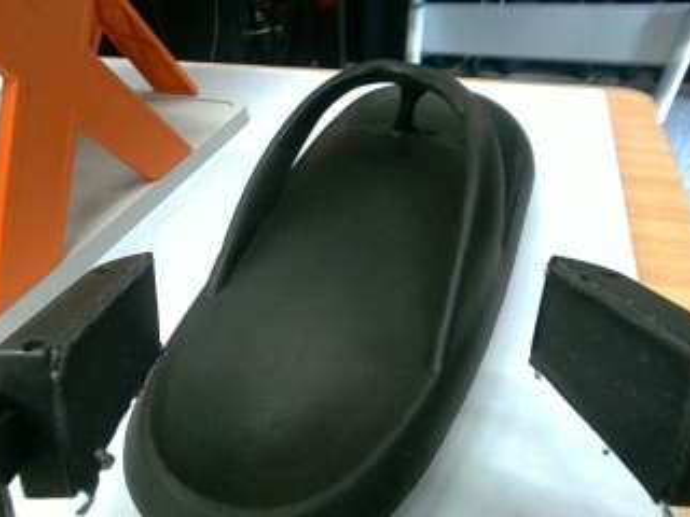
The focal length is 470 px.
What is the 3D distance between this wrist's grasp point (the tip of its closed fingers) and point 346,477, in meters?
0.048

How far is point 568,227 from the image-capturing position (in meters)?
0.231

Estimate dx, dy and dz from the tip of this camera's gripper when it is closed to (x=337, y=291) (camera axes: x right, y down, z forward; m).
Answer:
(-0.001, 0.006, 0.057)

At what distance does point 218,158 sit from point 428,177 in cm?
13.4

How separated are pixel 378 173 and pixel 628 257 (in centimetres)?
11.5

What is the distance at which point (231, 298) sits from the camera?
164 millimetres

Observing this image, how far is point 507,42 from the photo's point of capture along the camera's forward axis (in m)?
1.504

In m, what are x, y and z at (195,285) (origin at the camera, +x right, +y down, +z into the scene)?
(-0.066, 0.012, 0.200)

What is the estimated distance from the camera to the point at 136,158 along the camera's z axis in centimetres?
22.9

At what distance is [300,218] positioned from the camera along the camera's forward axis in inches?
7.95

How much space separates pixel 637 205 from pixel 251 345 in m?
0.232

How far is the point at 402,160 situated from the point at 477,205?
90 mm

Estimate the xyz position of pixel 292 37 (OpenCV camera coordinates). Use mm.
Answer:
(-215, -887, 1861)

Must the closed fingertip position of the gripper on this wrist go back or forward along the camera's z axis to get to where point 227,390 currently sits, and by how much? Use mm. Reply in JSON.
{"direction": "forward", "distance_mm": 24}

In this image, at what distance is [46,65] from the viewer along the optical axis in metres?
0.169

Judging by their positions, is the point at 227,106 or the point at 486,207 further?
the point at 227,106

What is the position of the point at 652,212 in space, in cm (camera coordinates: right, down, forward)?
(16.3, -2.5, 26.7)

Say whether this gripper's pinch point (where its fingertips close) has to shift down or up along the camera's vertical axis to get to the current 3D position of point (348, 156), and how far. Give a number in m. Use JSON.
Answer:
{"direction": "up", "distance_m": 0.060}

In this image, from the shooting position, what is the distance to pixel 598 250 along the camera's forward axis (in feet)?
0.715

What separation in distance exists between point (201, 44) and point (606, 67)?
4.945 feet

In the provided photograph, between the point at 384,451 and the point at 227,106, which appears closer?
the point at 384,451

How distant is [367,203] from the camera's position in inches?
8.42

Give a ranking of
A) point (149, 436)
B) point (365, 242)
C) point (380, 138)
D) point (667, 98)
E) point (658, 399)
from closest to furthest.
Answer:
point (658, 399)
point (149, 436)
point (365, 242)
point (380, 138)
point (667, 98)

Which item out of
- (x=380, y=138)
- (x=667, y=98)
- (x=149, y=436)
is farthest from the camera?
(x=667, y=98)

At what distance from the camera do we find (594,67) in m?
1.874

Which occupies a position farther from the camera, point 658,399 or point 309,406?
point 309,406

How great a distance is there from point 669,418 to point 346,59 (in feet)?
6.319
